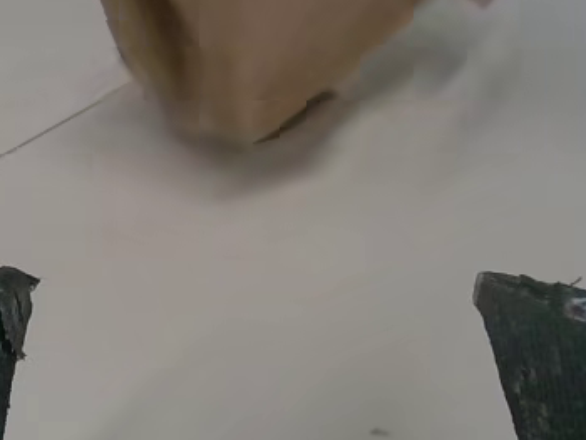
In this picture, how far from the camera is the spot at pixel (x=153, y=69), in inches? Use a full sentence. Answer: The range from the camera to the spot at pixel (x=153, y=69) is 10.2 in.
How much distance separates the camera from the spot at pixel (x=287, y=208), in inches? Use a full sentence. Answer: In this image, the depth of the spot at pixel (x=287, y=208) is roughly 11.8 in.
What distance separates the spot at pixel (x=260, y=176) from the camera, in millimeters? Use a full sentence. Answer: The estimated depth of the spot at pixel (x=260, y=176) from the camera is 316 mm.
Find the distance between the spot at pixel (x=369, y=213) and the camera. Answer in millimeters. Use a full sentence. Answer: The estimated depth of the spot at pixel (x=369, y=213) from the camera is 301 mm.
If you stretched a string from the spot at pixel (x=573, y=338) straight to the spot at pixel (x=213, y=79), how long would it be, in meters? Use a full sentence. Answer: A straight line from the spot at pixel (x=573, y=338) to the spot at pixel (x=213, y=79) would be 0.199 m long.
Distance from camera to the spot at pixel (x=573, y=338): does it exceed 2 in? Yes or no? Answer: Yes
